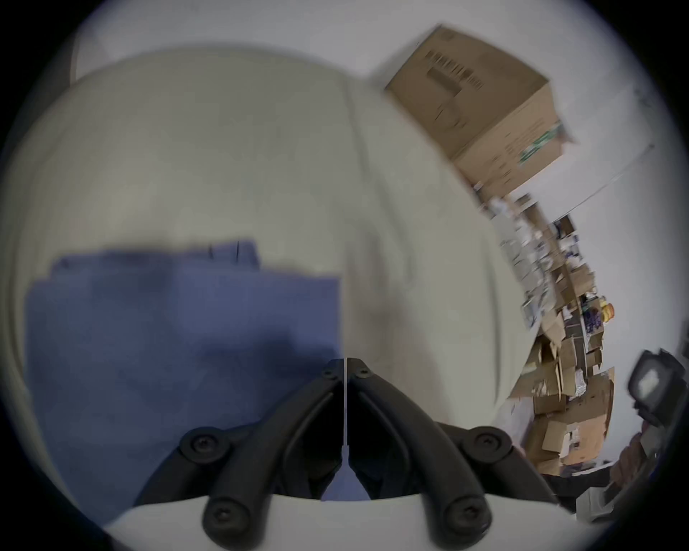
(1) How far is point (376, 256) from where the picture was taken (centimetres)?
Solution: 19.0 cm
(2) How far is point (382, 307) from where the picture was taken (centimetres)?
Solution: 17.1 cm
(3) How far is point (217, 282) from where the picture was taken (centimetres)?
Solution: 11.3 cm
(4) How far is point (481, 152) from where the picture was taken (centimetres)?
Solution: 48.7 cm
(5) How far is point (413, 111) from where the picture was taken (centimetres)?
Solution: 61.2 cm
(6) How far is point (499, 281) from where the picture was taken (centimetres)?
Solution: 37.4 cm
